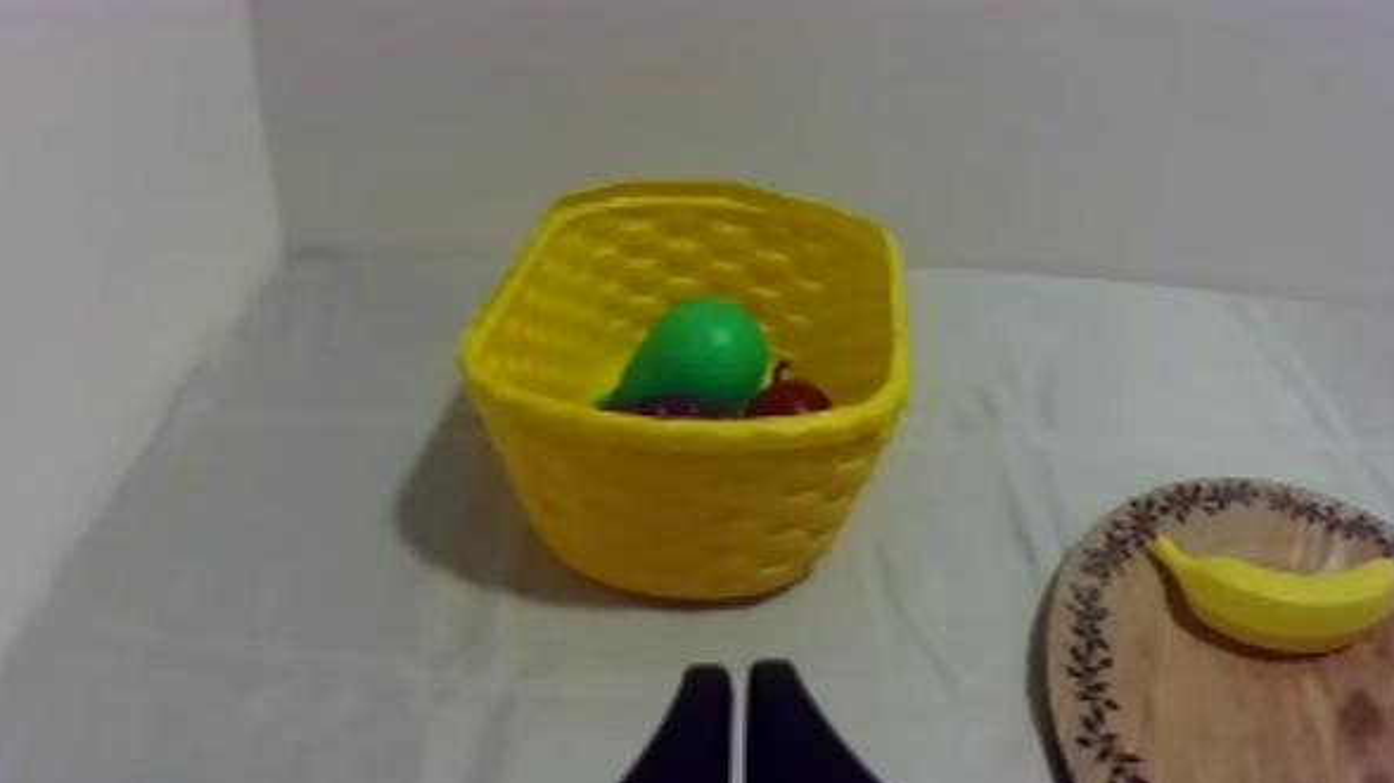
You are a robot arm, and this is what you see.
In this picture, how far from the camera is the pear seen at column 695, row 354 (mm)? Around 453 mm.
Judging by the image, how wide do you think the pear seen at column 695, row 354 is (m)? Around 0.069 m.
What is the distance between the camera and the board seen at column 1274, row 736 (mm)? Around 334 mm.
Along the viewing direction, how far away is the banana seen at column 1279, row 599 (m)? Around 0.368 m.
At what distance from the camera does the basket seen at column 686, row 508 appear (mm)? Around 352 mm.
